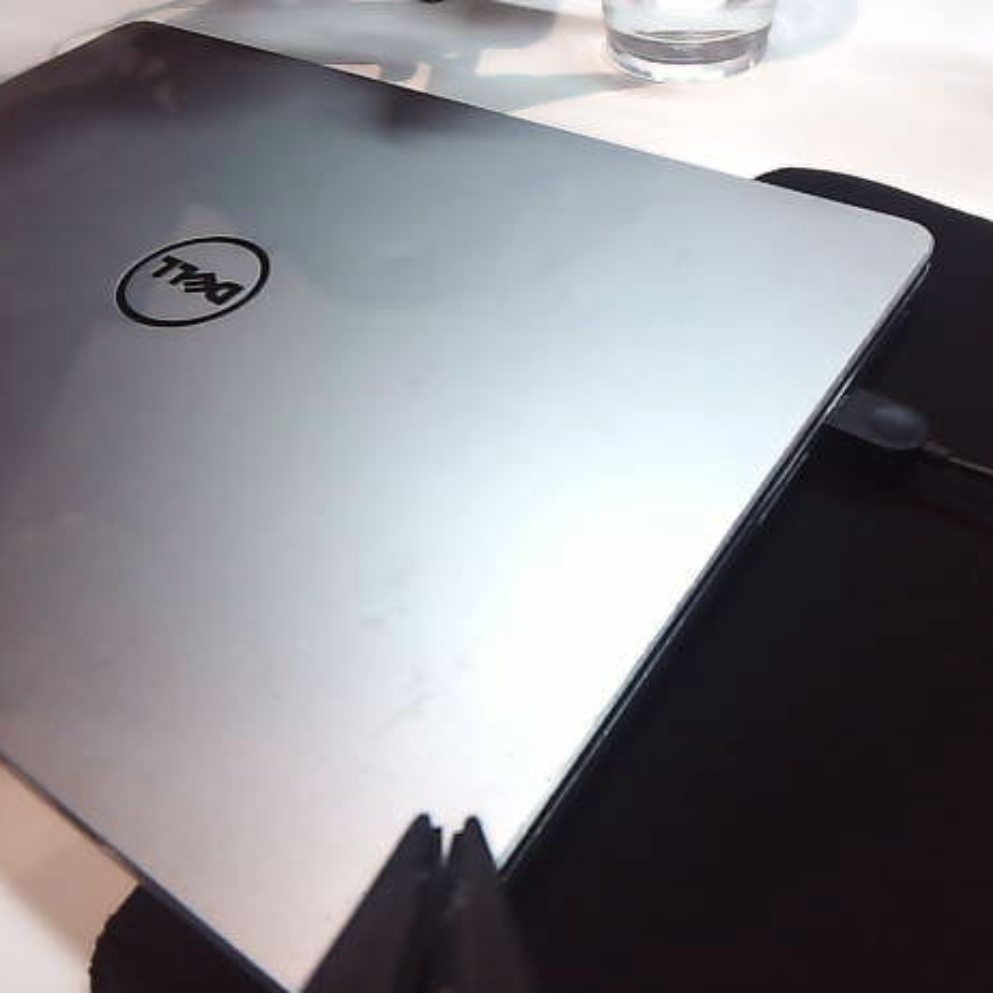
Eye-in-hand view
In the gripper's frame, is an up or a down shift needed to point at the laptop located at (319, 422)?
It's down in the gripper's frame.
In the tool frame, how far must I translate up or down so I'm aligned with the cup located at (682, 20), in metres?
Move the gripper 0.036 metres up.
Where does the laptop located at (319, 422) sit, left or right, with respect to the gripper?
Left, as far as I can tell.
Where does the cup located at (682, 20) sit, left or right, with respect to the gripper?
Right, as far as I can tell.
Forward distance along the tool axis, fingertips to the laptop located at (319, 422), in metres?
0.131 metres.
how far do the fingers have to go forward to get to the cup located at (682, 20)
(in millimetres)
342 millimetres or so.
